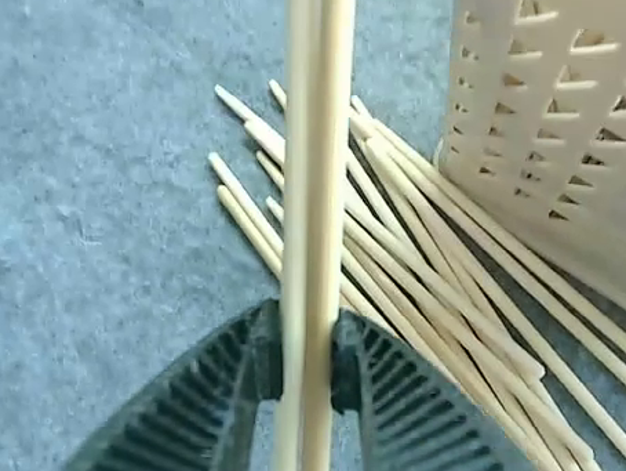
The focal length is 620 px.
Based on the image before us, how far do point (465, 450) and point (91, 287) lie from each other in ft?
0.739

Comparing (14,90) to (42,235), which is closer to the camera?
(42,235)

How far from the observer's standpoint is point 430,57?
301 mm

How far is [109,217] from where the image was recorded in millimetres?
291

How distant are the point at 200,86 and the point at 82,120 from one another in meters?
0.060

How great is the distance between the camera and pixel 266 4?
1.060 ft

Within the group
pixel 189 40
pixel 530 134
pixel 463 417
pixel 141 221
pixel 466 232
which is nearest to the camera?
pixel 463 417

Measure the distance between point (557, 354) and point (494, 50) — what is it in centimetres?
13.1

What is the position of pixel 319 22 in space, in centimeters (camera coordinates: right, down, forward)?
(0.1, -3.7, 10.6)

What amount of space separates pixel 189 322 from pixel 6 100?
156mm

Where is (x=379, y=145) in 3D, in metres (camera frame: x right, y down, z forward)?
(0.030, -0.040, 0.273)

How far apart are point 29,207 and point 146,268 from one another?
6.7 cm

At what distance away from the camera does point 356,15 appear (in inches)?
12.40

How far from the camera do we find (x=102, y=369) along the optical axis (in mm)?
266

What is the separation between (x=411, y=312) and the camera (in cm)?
25.3

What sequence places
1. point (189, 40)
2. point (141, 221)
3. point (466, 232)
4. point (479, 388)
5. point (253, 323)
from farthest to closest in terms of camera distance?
point (189, 40) > point (141, 221) > point (466, 232) > point (479, 388) > point (253, 323)

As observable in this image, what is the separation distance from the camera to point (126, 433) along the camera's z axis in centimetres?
9.1

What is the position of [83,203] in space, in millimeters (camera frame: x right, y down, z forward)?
(-106, -15, 295)

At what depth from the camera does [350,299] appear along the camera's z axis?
0.260m

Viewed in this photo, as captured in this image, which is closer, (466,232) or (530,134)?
(530,134)

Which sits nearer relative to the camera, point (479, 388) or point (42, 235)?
point (479, 388)

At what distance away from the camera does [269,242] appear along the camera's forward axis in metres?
0.273

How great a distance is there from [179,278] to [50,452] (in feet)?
0.273
